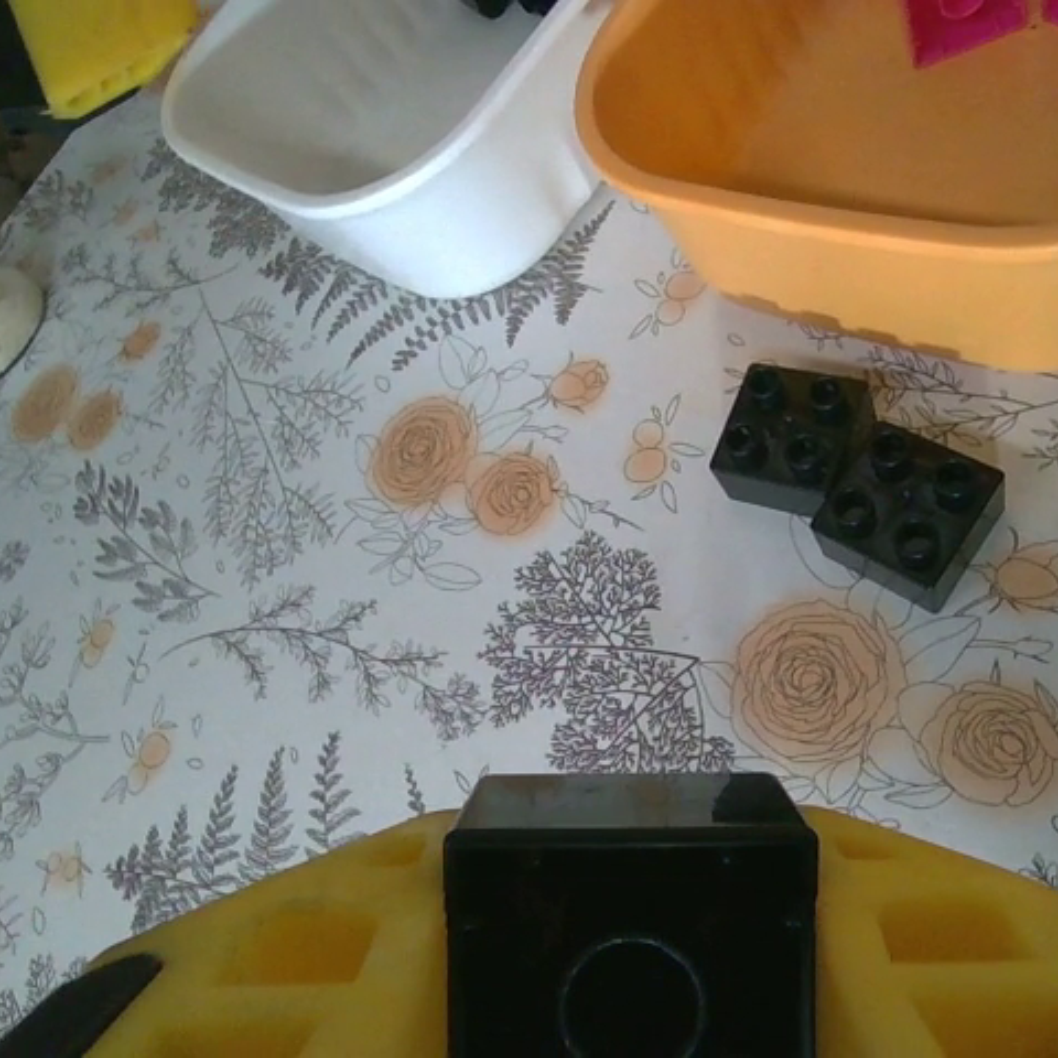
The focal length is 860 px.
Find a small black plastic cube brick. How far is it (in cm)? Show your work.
Pixel: (633, 913)
Edge pixels: (448, 915), (814, 915)
Apparent span = 814 - 448 = 366 px
Actual span ≈ 3.0 cm
Distance from the camera = focal length * actual span / apparent span = 860 * 3.0 / 366 = 7.0 cm
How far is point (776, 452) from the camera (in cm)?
21.0
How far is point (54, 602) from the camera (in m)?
0.323
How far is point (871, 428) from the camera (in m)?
0.202
